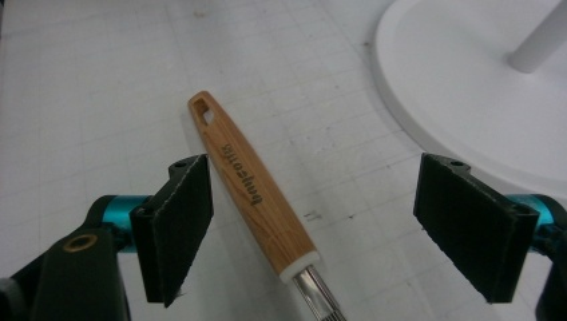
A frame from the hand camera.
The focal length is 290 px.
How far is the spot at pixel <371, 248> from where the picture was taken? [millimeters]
147 millimeters
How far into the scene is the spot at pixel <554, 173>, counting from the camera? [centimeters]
16.0 centimeters
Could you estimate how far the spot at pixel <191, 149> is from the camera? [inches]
6.8 inches
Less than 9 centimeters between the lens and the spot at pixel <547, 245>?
Yep
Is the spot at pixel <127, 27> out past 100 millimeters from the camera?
Yep
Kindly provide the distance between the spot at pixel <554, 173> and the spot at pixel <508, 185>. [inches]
1.1 inches
